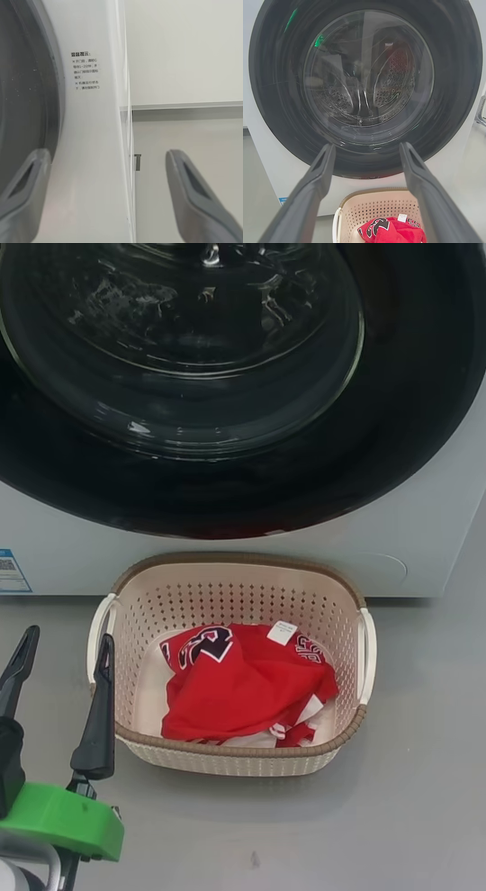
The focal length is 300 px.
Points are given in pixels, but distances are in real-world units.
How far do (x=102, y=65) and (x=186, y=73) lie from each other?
684mm

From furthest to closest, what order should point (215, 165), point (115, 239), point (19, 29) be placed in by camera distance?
point (215, 165), point (115, 239), point (19, 29)

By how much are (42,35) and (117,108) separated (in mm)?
114

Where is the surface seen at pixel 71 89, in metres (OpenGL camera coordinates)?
(-0.058, 0.036, -0.335)

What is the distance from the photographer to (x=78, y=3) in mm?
296

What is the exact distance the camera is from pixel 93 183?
399mm

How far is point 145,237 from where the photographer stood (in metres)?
0.628

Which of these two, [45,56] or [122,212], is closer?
[45,56]

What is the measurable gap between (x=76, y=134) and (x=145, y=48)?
633 mm

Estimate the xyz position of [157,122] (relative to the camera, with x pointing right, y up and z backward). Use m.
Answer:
(0.124, -0.004, -1.082)

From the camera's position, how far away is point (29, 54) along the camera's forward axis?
295 mm

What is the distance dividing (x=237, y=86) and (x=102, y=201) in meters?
0.717

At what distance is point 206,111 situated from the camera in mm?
1117

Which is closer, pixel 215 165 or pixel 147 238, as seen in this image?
pixel 147 238

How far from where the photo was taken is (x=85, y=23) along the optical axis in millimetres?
304

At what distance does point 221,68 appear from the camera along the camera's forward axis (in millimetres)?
954

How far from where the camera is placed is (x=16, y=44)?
292 mm

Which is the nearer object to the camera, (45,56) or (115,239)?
(45,56)

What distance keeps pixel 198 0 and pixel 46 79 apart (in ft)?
2.290

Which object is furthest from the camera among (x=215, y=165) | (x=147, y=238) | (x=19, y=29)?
(x=215, y=165)

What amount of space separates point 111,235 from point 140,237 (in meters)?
0.198

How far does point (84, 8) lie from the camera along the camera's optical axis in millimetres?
298

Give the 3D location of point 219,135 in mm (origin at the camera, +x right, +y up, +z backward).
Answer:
(306, -48, -964)
